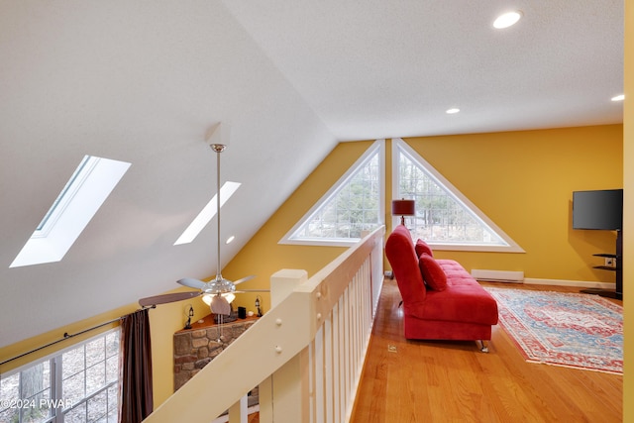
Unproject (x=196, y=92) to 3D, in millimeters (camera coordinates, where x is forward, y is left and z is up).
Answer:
(2236, 917, 906)

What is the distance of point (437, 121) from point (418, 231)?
1.94 m

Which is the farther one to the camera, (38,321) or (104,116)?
(38,321)

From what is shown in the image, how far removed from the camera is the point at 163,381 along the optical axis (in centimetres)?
463

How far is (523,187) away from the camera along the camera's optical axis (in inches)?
184

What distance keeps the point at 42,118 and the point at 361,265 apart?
6.65ft

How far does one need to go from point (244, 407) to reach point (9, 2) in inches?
72.5

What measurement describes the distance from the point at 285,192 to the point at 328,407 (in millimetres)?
4489

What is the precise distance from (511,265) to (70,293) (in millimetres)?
5893

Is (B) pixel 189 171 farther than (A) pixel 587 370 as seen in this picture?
Yes

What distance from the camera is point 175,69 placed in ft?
6.53

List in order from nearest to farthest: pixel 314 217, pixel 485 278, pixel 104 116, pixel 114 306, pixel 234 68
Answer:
pixel 104 116 < pixel 234 68 < pixel 114 306 < pixel 485 278 < pixel 314 217

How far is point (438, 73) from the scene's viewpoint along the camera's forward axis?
2.73m

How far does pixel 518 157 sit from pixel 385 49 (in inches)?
141

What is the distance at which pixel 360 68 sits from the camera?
2611 millimetres

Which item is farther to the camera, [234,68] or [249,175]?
[249,175]

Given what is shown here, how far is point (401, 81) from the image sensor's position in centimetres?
288

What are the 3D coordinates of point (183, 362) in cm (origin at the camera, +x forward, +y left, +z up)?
(489, 222, -251)

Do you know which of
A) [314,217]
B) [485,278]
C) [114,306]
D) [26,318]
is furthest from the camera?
[314,217]

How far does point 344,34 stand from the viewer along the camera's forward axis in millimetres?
2109

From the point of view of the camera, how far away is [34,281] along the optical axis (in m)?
2.57

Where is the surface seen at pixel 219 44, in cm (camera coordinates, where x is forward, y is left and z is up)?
(203, 68, 116)

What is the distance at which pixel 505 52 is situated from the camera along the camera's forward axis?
2.38m
